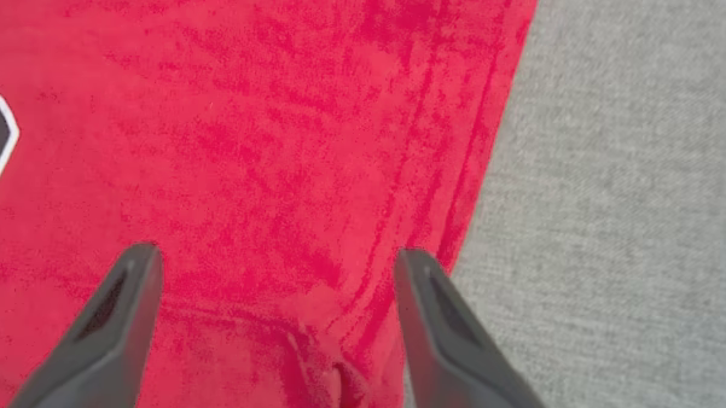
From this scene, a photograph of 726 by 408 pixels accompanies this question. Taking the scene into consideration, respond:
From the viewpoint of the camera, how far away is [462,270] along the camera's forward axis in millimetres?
170

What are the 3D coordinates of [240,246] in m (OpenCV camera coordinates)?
(-0.035, 0.013, 0.169)

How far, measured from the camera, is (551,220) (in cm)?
17.4

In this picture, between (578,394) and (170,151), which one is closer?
(578,394)

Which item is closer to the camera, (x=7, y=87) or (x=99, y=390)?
(x=99, y=390)

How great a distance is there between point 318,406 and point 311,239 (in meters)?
0.045

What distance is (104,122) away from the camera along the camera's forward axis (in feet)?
0.603

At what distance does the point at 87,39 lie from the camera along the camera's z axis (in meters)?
0.197

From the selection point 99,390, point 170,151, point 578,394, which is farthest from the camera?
point 170,151

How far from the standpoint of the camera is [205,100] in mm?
187

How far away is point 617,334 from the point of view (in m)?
0.164

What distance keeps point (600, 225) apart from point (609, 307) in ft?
0.073

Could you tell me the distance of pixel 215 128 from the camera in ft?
0.601

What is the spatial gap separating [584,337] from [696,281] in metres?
0.032

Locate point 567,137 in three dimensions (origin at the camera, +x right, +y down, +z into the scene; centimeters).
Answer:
(5.7, -1.9, 18.3)

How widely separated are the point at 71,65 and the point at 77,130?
2.7 centimetres

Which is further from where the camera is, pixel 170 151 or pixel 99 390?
pixel 170 151

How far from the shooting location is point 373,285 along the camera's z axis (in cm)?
16.3

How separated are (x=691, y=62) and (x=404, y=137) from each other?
0.284 feet

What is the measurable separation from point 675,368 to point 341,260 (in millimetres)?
86

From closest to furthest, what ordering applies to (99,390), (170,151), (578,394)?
(99,390) → (578,394) → (170,151)

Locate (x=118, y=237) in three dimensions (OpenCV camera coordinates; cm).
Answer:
(-7.4, 1.0, 17.1)

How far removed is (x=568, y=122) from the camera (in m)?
0.185
